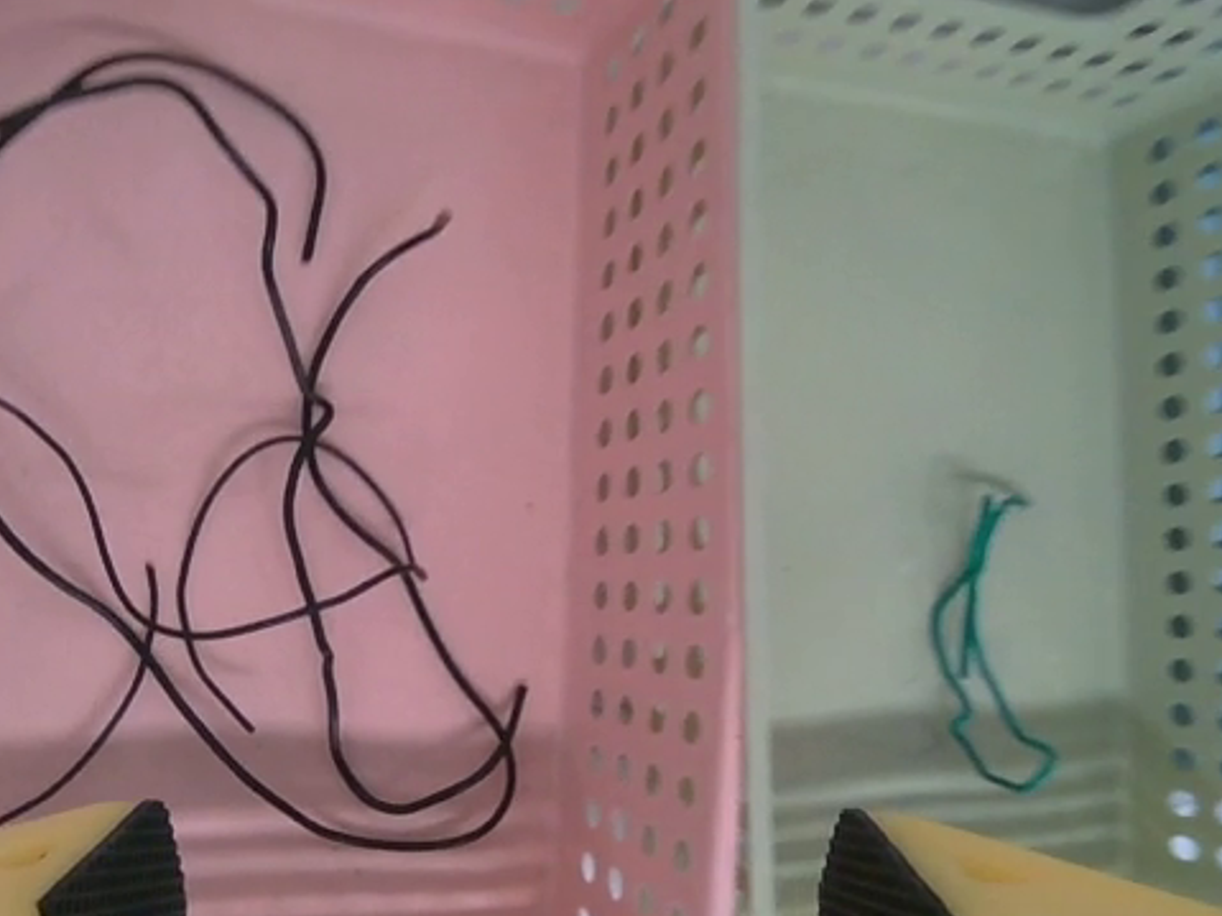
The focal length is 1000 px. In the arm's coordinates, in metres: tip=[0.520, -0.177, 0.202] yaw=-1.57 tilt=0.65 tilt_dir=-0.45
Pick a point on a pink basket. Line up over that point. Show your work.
Pink basket: at (667, 713)
Going straight down, the gripper lands at: (300, 706)
Gap right in the picture ≈ 0.081 m
Gap up in the picture ≈ 0.002 m
Picture right, in the arm's axes = (cos(yaw), sin(yaw)) = (cos(-1.57), sin(-1.57)) = (0.001, -1.000)
Picture up, in the arm's axes = (-sin(yaw), cos(yaw)) = (1.000, 0.001)
Move = gap right × picture right + gap up × picture up = 0.081 × (0.001, -1.000) + 0.002 × (1.000, 0.001) = (0.002, -0.081) m
Target = tip + move = (0.520, -0.177) + (0.002, -0.081) = (0.522, -0.258) m
Length of the move = √(0.002² + (-0.081)²) = 0.081 m
Lined up before moving (within 0.02 m)? 0.081 ≥ 0.02, so no
